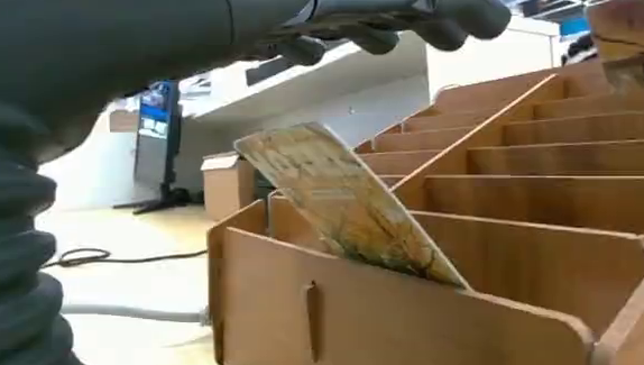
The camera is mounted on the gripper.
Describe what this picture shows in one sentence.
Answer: A dark robotic hand is held above a brown wooden organizer with several compartments, where a thin patterned card leans in the front slot.
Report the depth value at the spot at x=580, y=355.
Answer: 7.8 cm
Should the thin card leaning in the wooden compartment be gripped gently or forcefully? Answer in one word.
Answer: Gently
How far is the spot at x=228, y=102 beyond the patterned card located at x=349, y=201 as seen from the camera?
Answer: 89.5 cm
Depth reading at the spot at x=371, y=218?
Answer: 11.2 cm
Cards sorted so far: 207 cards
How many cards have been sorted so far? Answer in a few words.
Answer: 207 cards
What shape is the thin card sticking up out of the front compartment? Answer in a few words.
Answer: A flat rectangle
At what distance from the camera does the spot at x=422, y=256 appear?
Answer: 10.8 cm
